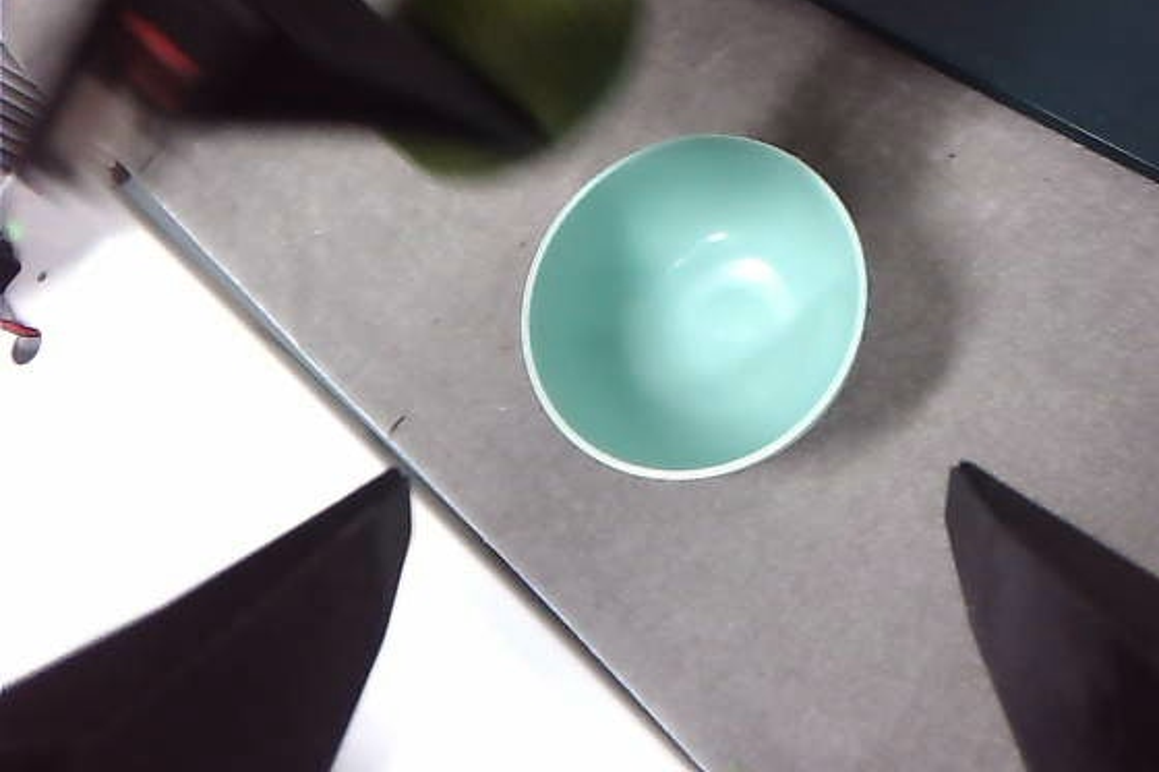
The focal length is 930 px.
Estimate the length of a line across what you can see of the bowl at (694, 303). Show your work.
True size ≈ 11.9 cm
Edge pixels: (694, 137), (694, 479)
Apparent size = 479 − 137 = 342 px
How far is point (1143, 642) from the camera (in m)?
0.080
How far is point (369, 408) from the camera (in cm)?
39.9
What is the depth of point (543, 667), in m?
0.339
